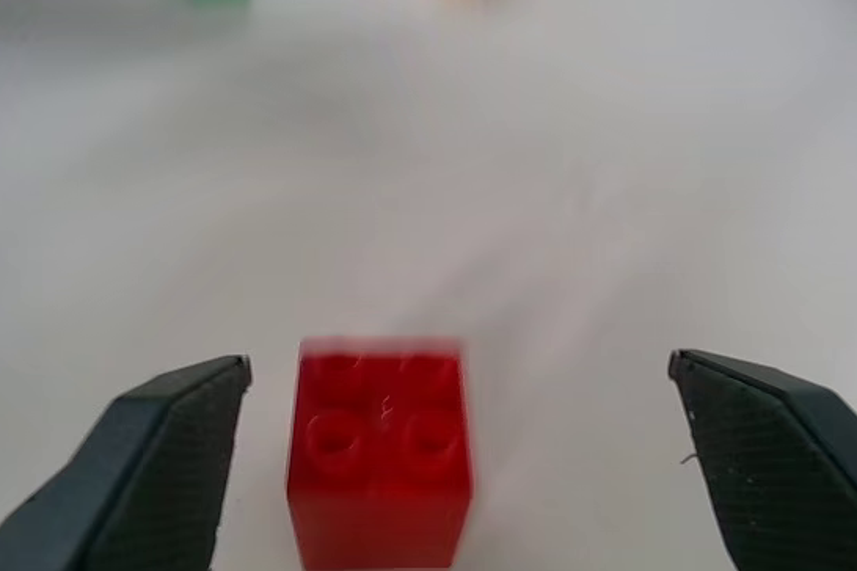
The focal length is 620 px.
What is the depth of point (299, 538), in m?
0.115
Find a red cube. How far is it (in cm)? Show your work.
Location: (380, 450)
Edges: (291, 457), (470, 452)
Span in pixels = sqrt((470 - 291)^2 + (457 - 452)^2) = 179 px
True span: about 3.1 cm
Distance from the camera = focal length * true span / span in pixels = 620 * 3.1 / 179 = 10.7 cm
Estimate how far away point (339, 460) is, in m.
0.104
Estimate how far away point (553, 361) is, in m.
0.165
